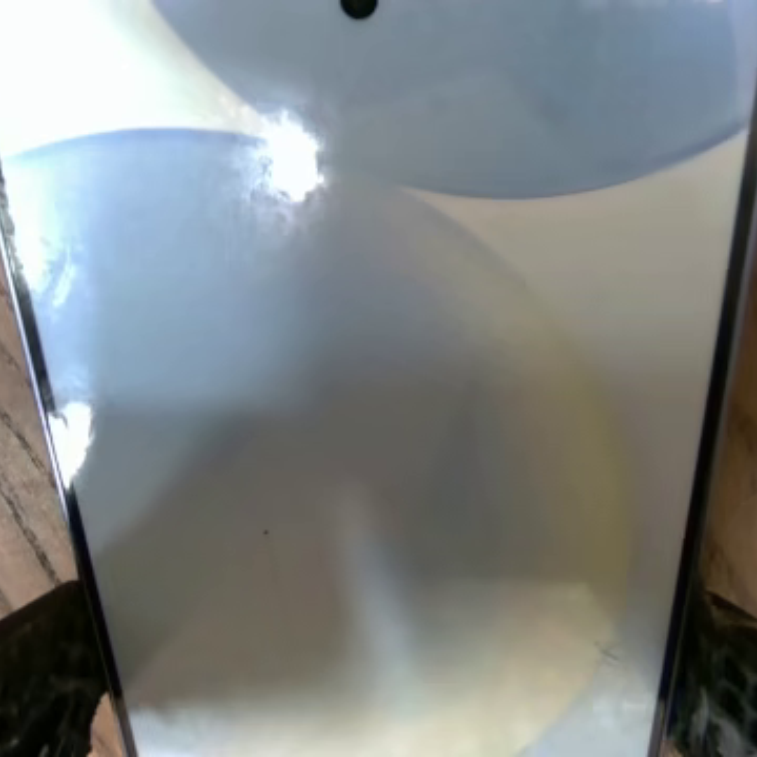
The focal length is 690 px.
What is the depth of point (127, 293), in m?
0.070
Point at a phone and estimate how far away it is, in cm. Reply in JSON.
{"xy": [375, 217], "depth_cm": 6.5}
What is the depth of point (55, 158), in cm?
6.6
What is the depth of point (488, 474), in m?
0.074
